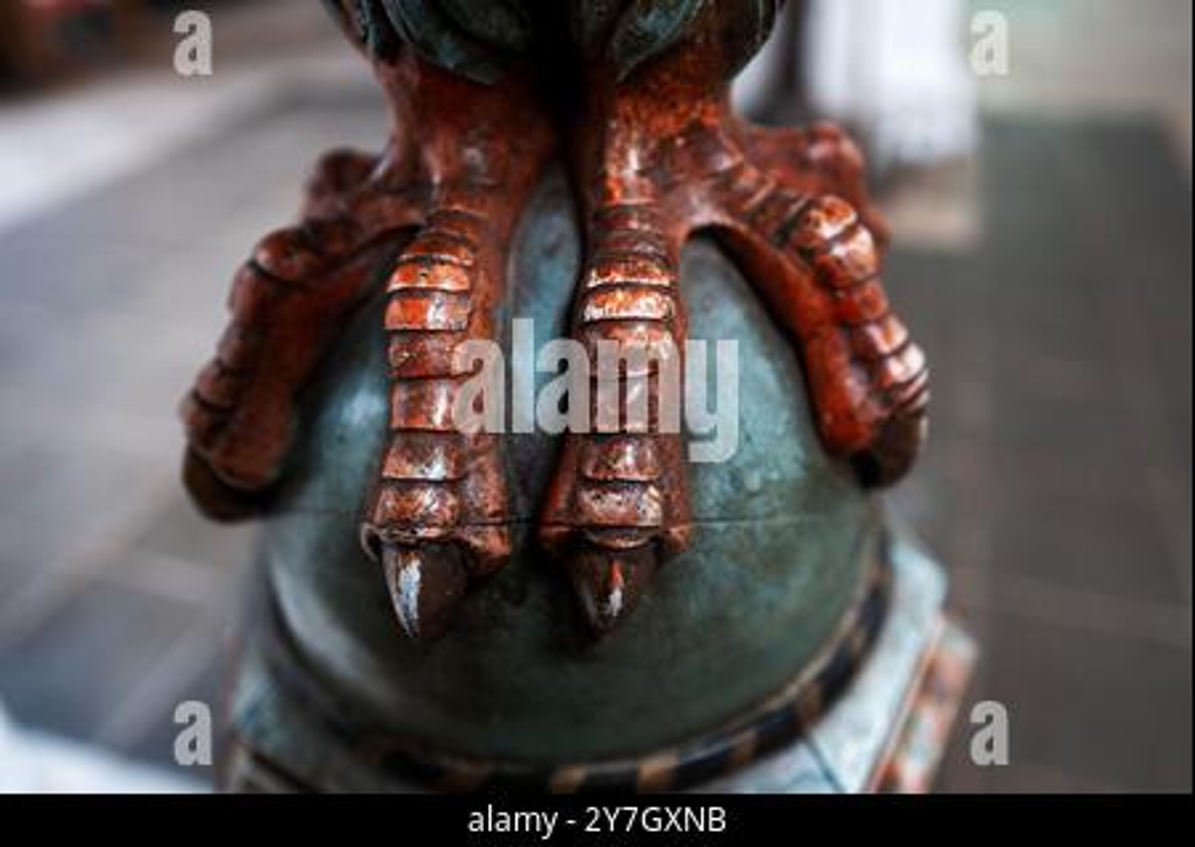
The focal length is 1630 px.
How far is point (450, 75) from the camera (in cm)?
41.3
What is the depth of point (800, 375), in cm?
43.5
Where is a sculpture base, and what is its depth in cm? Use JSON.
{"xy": [821, 760], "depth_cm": 44.4}
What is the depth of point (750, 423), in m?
0.42
